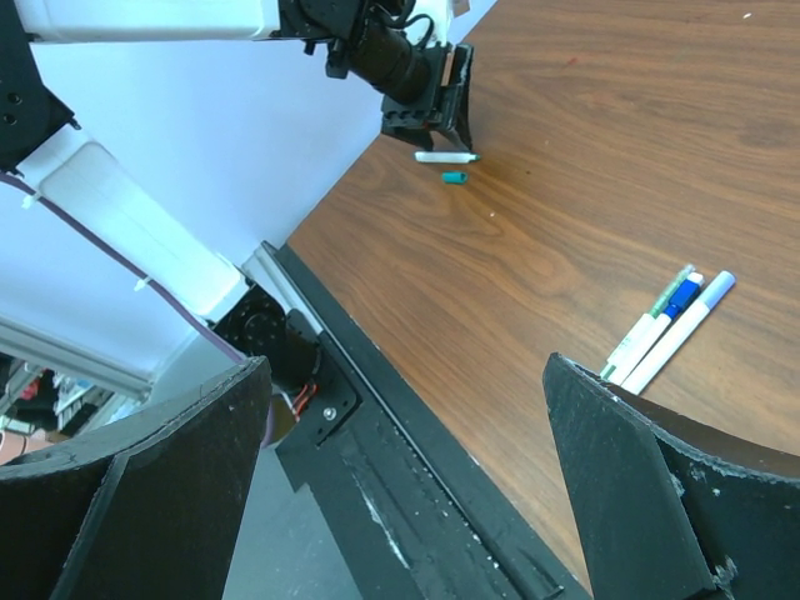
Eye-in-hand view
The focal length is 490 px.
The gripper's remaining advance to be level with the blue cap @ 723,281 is 6.5in.
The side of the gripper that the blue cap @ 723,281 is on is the right.
